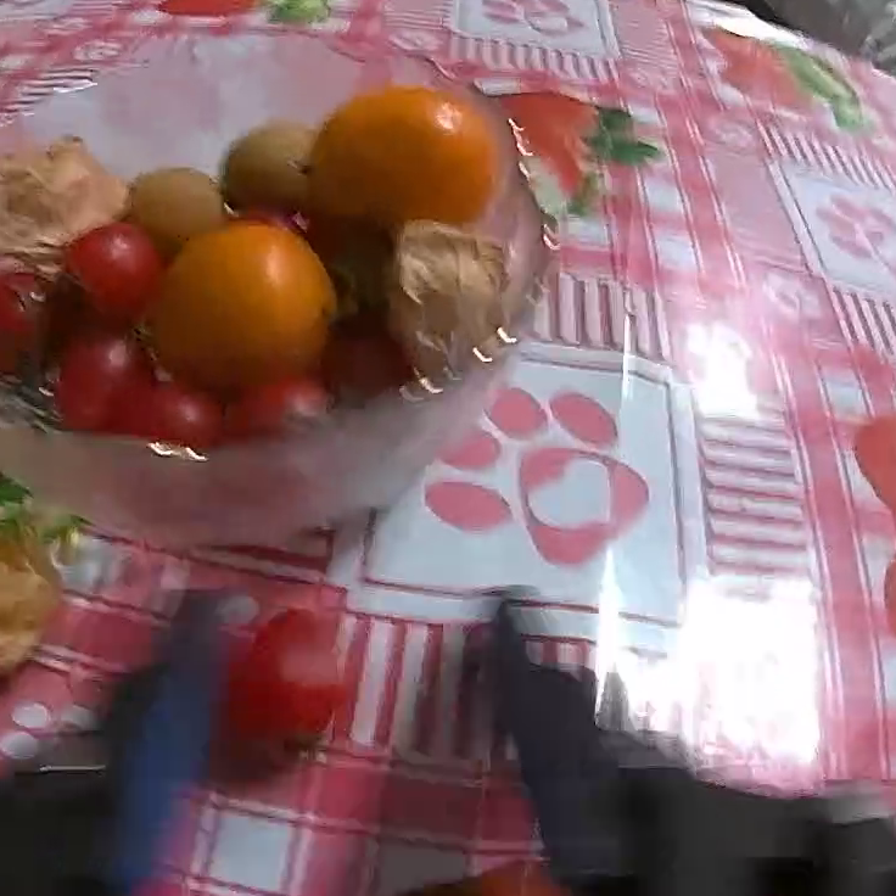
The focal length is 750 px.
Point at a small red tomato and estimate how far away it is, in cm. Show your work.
Position in the image: (118, 269)
Endpoints: (85, 293), (153, 246)
Span in the image = sqrt((153 - 85)^2 + (293 - 246)^2) = 83 px
Actual span: about 1.5 cm
Depth = focal length * actual span / span in the image = 750 * 1.5 / 83 = 13.6 cm
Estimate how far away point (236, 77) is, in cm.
16.7
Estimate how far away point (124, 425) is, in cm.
12.9
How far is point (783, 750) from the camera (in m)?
0.113
